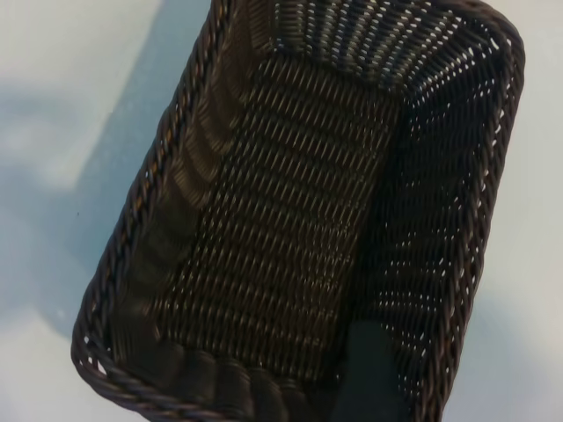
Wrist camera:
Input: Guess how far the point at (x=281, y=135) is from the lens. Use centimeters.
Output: 27.9 centimeters.
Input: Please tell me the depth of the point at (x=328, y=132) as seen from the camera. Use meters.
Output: 0.286 meters.
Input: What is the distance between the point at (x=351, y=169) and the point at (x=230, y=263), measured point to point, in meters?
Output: 0.094 meters.
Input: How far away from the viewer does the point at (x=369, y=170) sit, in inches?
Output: 11.2 inches.
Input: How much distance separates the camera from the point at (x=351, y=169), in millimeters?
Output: 284 millimeters.
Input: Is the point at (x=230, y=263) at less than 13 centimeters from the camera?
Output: No.
